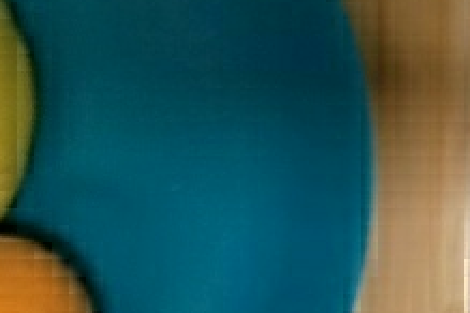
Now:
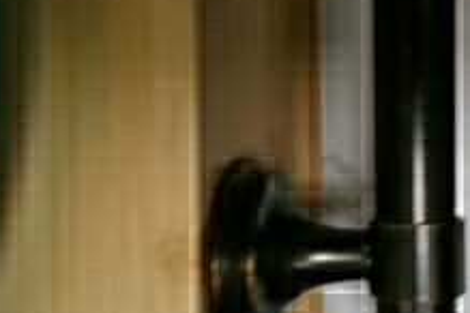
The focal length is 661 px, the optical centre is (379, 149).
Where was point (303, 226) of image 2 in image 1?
out of view
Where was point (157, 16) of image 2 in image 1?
[447, 166]
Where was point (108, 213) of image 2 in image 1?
[409, 295]
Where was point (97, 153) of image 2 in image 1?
[403, 254]
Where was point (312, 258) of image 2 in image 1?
out of view
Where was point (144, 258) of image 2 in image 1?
out of view
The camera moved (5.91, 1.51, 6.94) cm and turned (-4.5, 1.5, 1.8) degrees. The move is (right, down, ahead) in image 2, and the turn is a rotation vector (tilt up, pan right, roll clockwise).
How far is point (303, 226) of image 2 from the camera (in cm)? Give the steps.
Match in image 1: out of view, so can't triangulate
Estimated depth ≈ 17.0 cm
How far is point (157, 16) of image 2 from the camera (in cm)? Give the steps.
Match in image 1: (447, 166)
Lens distortion: small
With the camera's turn undone = (447, 166) rotated by (4.5, -1.5, -1.8) degrees = (429, 112)
Disparity in x = 429 - 157 = 272 px
Pixels from centre = 429 - 379 = 50 px
Depth = (focal length · move right - pixels from centre · move ahead) / disparity = (661 · 5.91 - 50 · 6.94) / 272 = (3906.51 - 347) / 272 = 3559.51 / 272 = 13.1 cm
